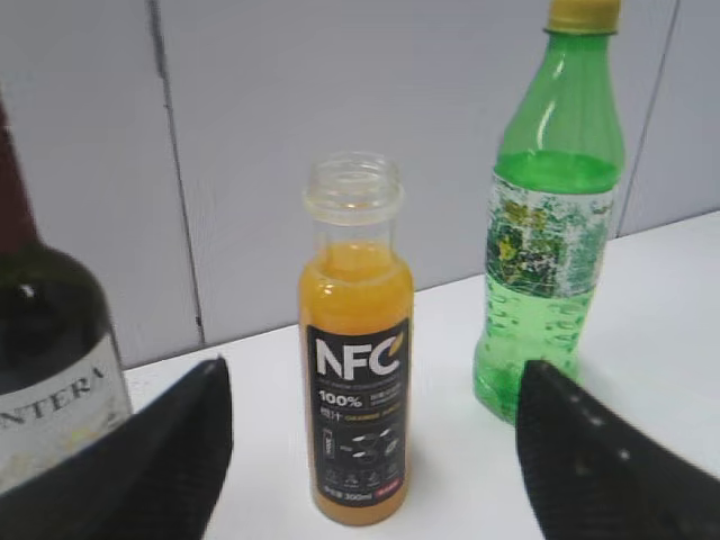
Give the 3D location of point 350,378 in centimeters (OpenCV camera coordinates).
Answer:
(-0.5, 5.2, 23.2)

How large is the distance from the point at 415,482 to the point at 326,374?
10.7cm

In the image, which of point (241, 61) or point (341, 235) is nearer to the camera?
point (341, 235)

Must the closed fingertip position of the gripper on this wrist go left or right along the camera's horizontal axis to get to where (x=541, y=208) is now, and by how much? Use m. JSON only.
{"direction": "right", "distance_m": 0.084}

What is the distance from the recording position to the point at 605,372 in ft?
1.233

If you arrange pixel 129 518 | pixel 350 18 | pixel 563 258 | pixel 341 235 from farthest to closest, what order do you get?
pixel 350 18 > pixel 563 258 > pixel 341 235 > pixel 129 518

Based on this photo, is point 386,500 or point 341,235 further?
point 386,500

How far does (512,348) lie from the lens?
1.038 ft

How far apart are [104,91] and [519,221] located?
0.791 feet

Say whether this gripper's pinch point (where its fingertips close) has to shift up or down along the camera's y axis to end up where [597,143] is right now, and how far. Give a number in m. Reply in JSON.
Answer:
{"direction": "up", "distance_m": 0.083}

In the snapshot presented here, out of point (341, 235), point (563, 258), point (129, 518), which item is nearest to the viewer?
point (129, 518)

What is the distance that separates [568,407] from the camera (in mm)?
94

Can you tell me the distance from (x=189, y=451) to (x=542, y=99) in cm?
22.6

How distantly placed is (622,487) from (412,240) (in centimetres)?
38.4

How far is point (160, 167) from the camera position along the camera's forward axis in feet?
1.141

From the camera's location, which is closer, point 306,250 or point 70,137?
point 70,137

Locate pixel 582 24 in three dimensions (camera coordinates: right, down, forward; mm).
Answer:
(93, -98, 236)

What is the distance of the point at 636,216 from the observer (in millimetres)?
542

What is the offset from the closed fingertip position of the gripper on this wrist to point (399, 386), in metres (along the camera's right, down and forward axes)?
(0.014, 0.026, 0.126)

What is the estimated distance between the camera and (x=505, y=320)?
12.21 inches

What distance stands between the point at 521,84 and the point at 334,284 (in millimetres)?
290

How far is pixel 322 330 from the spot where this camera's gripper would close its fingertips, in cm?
10.6

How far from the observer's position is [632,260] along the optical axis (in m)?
0.505

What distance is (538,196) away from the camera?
26.5cm

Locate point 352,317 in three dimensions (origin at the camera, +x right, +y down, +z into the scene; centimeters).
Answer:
(-0.4, 2.5, 22.0)

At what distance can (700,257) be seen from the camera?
1.658 ft

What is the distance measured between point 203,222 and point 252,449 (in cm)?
15.0
